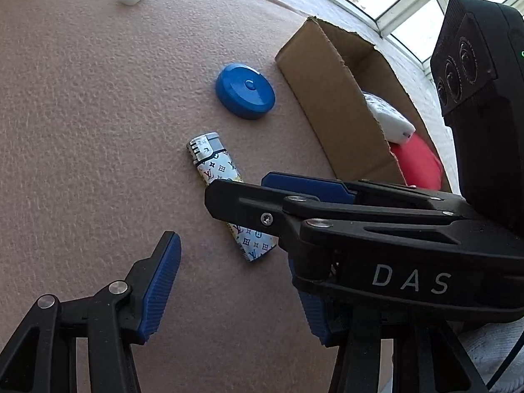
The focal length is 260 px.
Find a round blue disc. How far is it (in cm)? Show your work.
Position in the image: (245, 93)
Opposite edges: (222, 69), (265, 113)
Apparent size = √((265 - 222)² + (113 - 69)²) = 62 px
True size ≈ 4.8 cm
Depth = focal length · true size / apparent size = 260 · 4.8 / 62 = 20.1 cm
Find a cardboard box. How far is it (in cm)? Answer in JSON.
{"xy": [327, 63], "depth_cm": 20.1}
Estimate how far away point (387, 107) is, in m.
0.227
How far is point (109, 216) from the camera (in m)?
0.121
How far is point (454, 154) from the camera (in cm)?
69.5
